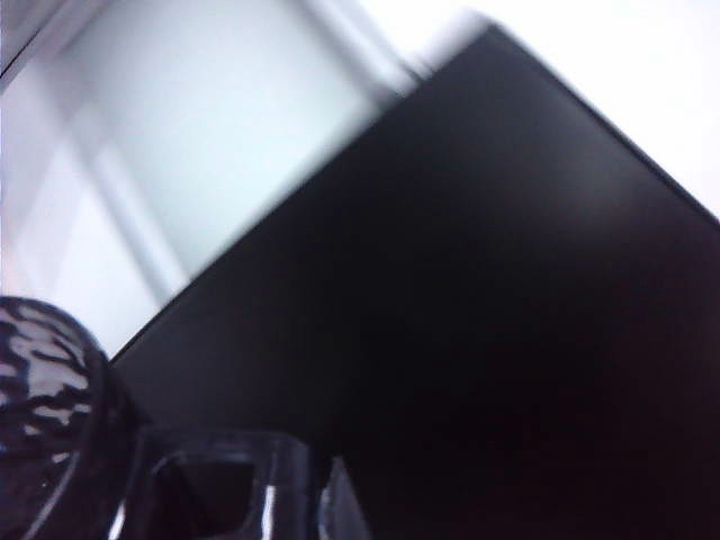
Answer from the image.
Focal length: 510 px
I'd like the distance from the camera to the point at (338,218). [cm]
21.8 cm.

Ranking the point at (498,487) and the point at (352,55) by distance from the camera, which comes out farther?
The point at (352,55).

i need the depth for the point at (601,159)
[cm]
18.1 cm.

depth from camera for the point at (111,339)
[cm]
50.1 cm.

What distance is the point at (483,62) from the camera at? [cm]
20.2 cm.

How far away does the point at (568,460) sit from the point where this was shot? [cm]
17.4 cm.

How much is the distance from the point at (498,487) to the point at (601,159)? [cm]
12.1 cm.

